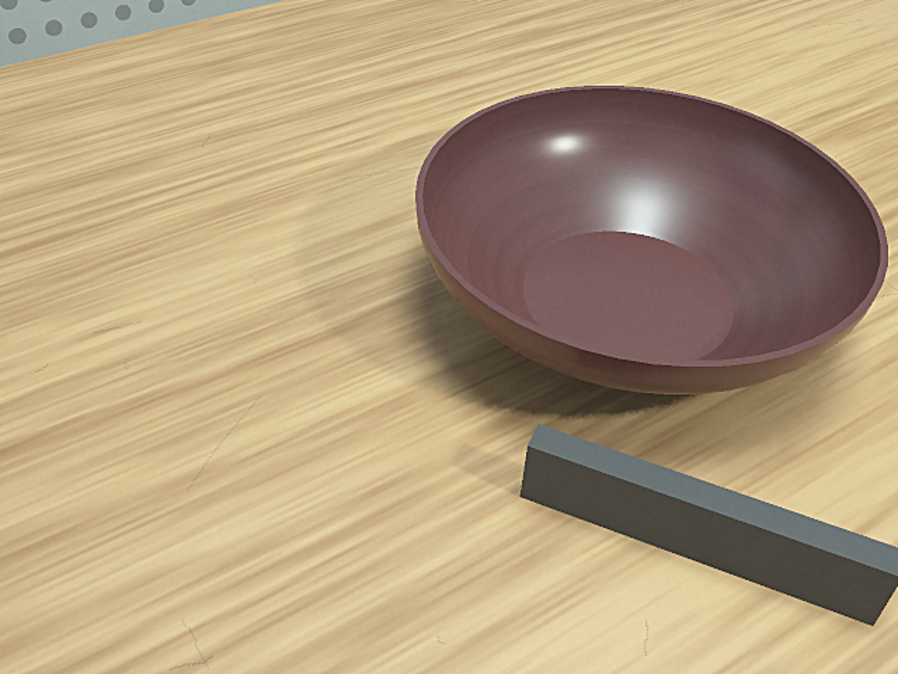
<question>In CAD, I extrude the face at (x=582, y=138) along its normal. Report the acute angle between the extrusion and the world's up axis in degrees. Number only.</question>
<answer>52</answer>
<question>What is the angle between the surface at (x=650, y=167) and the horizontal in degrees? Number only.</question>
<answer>40</answer>
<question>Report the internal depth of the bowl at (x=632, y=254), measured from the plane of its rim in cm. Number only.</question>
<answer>4</answer>
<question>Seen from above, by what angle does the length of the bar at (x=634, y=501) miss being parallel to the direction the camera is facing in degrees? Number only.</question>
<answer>69</answer>
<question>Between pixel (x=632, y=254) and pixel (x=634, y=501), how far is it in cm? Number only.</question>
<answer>12</answer>
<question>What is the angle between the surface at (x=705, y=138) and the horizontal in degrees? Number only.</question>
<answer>60</answer>
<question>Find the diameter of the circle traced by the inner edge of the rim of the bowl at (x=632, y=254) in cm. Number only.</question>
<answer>14</answer>
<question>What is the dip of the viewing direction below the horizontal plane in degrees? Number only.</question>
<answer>43</answer>
